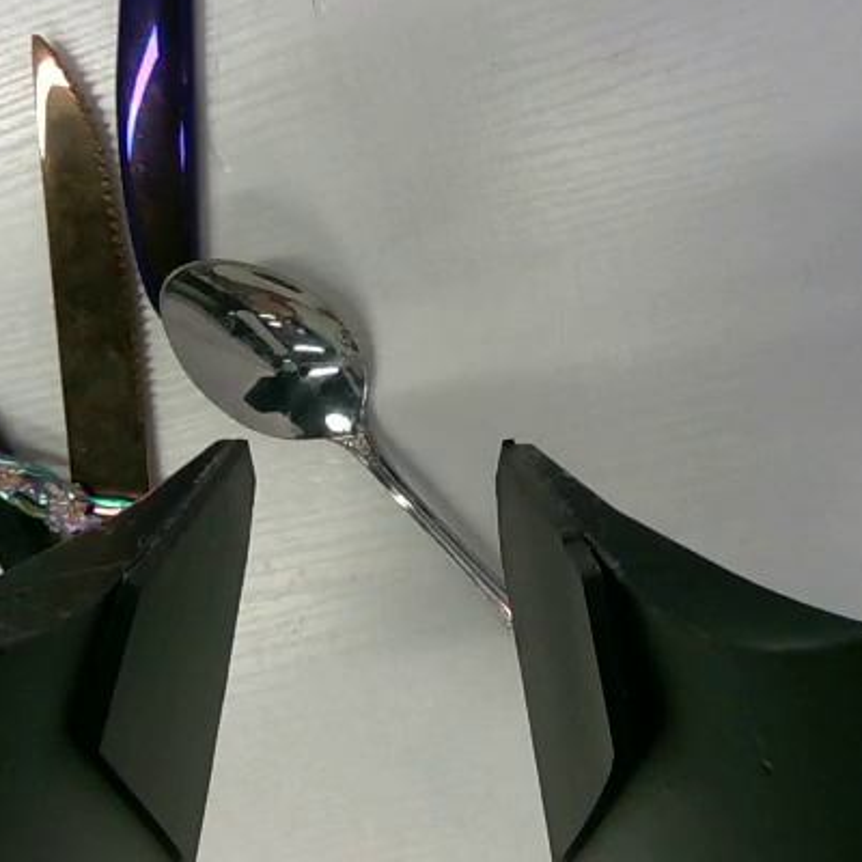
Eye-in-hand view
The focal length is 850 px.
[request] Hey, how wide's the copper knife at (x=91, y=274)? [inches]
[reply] approximately 0.7 inches
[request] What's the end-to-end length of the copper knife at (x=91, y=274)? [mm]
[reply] approximately 92 millimetres
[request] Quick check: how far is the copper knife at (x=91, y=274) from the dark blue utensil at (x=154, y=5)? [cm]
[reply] approximately 5.9 centimetres
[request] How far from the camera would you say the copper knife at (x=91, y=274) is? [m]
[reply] approximately 0.190 metres
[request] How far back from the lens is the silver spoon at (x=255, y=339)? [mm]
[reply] approximately 173 millimetres
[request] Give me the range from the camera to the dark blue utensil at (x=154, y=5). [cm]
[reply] approximately 17.5 centimetres
